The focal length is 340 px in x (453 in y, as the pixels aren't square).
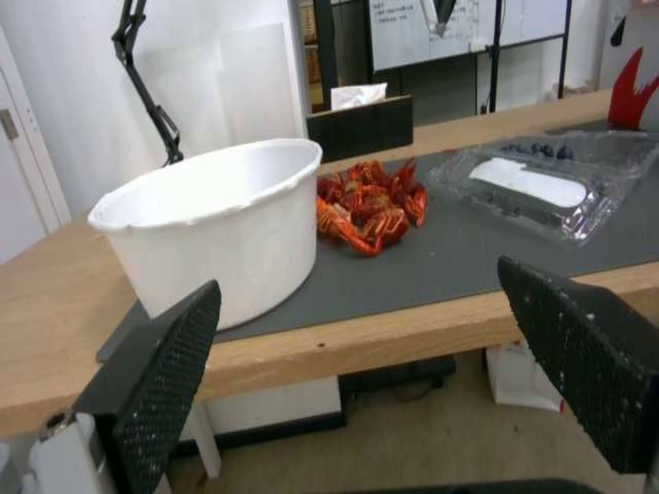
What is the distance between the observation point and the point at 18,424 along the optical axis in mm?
271

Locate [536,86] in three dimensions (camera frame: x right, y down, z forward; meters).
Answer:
(1.702, -1.008, 2.721)

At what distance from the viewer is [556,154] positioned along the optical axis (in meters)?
0.466

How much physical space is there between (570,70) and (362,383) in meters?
2.674

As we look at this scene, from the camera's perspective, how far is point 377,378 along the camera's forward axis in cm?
125.6

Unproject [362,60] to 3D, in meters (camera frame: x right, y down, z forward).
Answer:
(0.253, -1.098, 2.580)

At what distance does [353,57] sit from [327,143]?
6.868ft

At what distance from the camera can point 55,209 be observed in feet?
2.460

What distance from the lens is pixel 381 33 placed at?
7.532 ft

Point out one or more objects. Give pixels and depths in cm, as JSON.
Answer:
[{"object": "round white bowl", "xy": [220, 223], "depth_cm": 25.7}]

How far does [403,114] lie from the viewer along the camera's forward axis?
27.87 inches

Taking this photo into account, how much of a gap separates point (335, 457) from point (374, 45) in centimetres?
202.2

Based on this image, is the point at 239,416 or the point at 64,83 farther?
the point at 239,416

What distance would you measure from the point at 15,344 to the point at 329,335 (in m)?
0.336

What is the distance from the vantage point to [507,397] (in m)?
1.138

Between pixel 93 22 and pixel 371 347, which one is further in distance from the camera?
pixel 93 22

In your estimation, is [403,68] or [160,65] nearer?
[160,65]

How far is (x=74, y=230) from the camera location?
24.87 inches
